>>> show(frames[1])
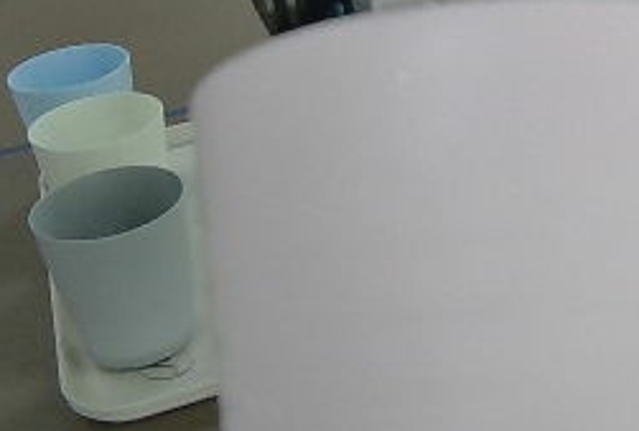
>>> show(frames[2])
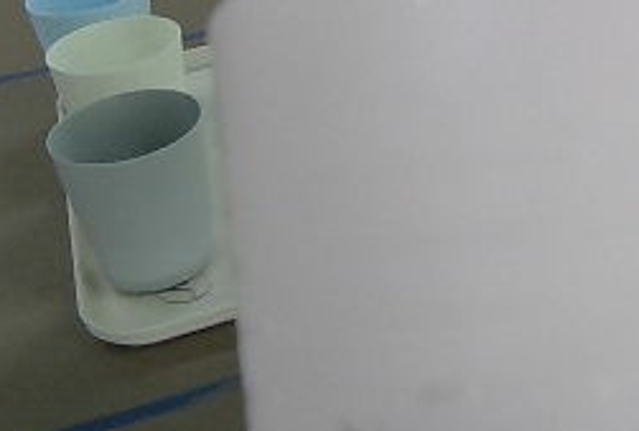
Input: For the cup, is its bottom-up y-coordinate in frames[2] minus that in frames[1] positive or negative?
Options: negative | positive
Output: positive
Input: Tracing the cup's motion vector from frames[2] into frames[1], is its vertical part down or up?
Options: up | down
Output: down
